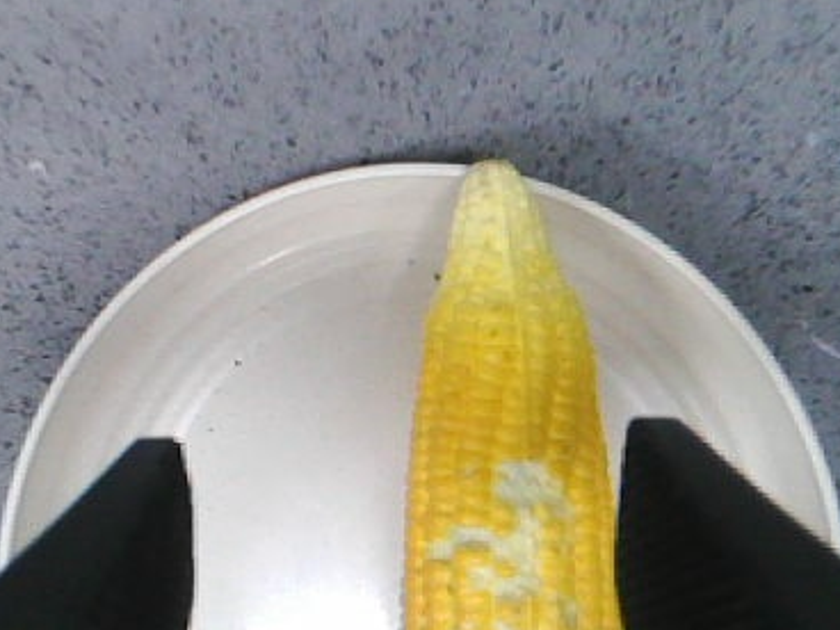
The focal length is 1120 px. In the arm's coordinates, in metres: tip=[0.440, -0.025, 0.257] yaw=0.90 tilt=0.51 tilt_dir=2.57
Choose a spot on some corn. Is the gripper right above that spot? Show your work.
Corn: at (512, 622)
Where the gripper would land: (420, 434)
Error right in the image ≈ 0.020 m
Error up in the image ≈ -0.038 m
Image right, in the arm's axes = (cos(yaw), sin(yaw)) = (cos(0.90), sin(0.90)) = (0.622, 0.783)
Image up, in the arm's axes = (-sin(yaw), cos(yaw)) = (-0.783, 0.622)
Move = error right * image right + error up * image up = 0.020 * (0.622, 0.783) + (-0.038) * (-0.783, 0.622) = (0.042, -0.008) m
Goal = tip + move = (0.440, -0.025) + (0.042, -0.008) = (0.482, -0.033) m
Length of the move = sqrt(0.042^2 + (-0.008)^2) = 0.043 m
Lined up (within 0.02 m)? 0.043 >= 0.02, so no
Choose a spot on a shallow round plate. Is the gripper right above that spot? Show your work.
Shallow round plate: at (259, 345)
Where the gripper would land: (420, 434)
Error right in the image ≈ -0.042 m
Error up in the image ≈ 0.019 m
Image right, in the arm's axes = (cos(yaw), sin(yaw)) = (cos(0.90), sin(0.90)) = (0.622, 0.783)
Image up, in the arm's axes = (-sin(yaw), cos(yaw)) = (-0.783, 0.622)
Move = error right * image right + error up * image up = -0.042 * (0.622, 0.783) + 0.019 * (-0.783, 0.622) = (-0.041, -0.021) m
Goal = tip + move = (0.440, -0.025) + (-0.041, -0.021) = (0.399, -0.046) m
Length of the move = sqrt((-0.041)^2 + (-0.021)^2) = 0.046 m
Lined up (within 0.02 m)? 0.046 >= 0.02, so no
